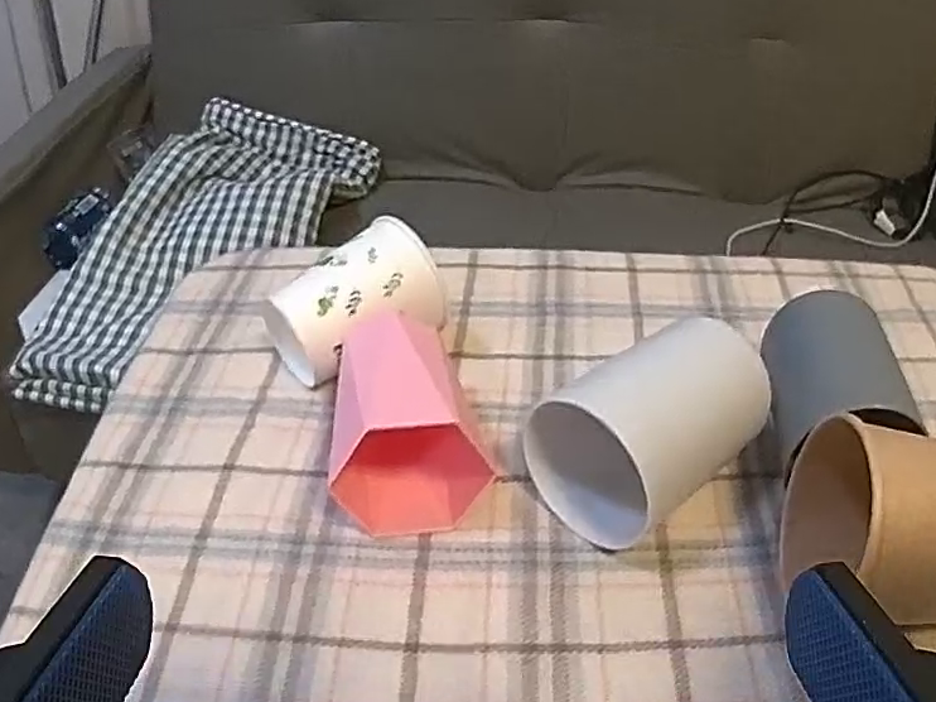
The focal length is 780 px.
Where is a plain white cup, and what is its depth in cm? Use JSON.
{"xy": [637, 458], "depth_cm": 28.6}
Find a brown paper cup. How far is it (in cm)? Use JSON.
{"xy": [932, 520], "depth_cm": 23.8}
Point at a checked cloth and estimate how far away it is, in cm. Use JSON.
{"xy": [196, 190], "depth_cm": 91.1}
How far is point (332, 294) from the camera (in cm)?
38.7
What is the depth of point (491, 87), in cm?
101.0
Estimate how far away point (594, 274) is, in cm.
50.2
